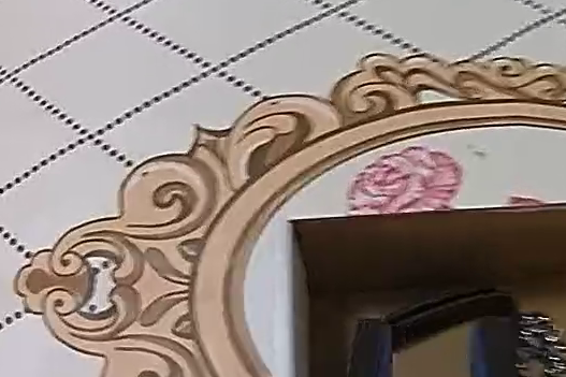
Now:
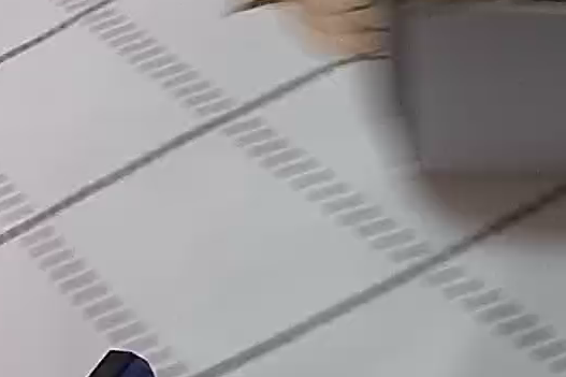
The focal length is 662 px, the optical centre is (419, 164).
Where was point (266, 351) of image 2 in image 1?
out of view
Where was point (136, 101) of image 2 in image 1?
out of view
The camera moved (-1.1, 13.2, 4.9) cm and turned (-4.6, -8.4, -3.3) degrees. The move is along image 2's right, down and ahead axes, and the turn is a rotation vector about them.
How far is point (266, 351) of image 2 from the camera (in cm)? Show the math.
In image 1: out of view, so can't triangulate
Depth by eye ≈ 14.2 cm
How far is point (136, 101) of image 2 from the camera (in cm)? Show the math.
In image 1: out of view, so can't triangulate
Depth by eye ≈ 16.6 cm
